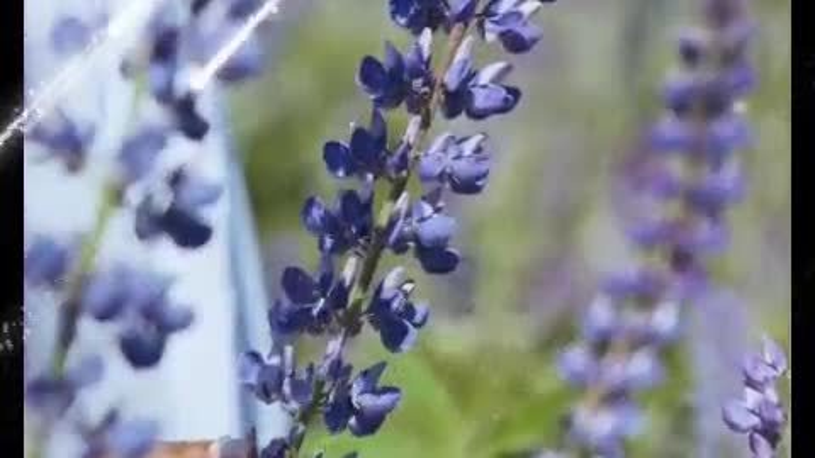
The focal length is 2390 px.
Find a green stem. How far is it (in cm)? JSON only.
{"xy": [78, 280], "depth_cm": 50.9}
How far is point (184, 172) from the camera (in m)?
0.511
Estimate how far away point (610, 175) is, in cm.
53.0
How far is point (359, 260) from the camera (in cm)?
51.1
